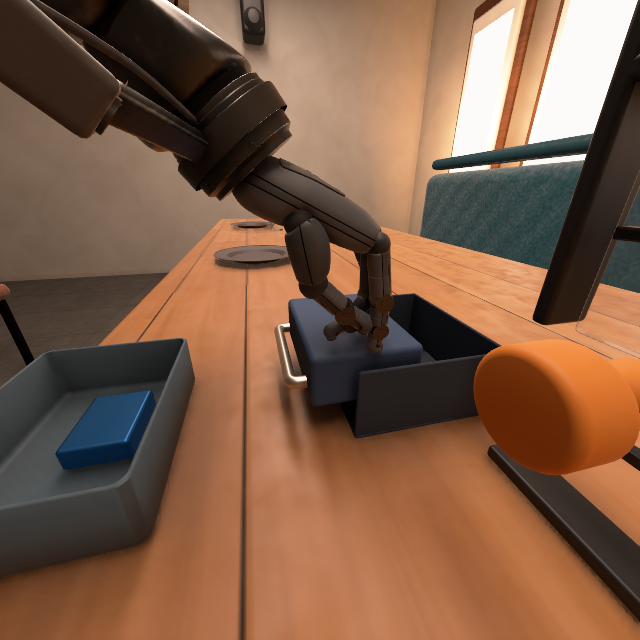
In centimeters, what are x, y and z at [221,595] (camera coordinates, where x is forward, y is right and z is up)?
(13.9, -4.8, -13.4)

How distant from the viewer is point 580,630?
0.418 feet

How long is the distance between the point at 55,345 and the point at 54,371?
2.289m

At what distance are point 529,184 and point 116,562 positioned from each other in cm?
209.2

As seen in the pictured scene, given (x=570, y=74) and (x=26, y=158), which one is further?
(x=26, y=158)

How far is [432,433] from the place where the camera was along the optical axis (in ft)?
0.760

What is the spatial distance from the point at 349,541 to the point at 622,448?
0.136 meters

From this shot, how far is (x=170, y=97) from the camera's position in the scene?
0.114m

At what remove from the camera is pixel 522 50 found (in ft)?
7.058

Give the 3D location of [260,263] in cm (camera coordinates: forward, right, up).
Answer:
(77.7, -16.3, 15.4)

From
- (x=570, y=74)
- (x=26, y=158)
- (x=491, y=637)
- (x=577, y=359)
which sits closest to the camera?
(x=577, y=359)

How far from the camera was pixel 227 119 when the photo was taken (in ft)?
0.399

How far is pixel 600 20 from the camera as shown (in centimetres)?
164.0

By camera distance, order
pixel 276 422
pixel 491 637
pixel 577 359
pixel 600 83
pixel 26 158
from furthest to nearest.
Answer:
pixel 26 158 > pixel 600 83 > pixel 276 422 > pixel 491 637 > pixel 577 359

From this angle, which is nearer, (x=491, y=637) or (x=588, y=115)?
(x=491, y=637)

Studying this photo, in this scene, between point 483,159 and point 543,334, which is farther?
point 483,159

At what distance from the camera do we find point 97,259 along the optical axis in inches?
135.56

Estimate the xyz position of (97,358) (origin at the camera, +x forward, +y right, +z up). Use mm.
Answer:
(265, -208, -36)

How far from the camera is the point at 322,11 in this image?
3.001 meters

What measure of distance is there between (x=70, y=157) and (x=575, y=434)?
436.4 centimetres

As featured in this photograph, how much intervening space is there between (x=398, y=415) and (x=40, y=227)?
450.4cm

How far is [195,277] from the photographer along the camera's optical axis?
656mm

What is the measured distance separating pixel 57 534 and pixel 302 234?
0.632 feet
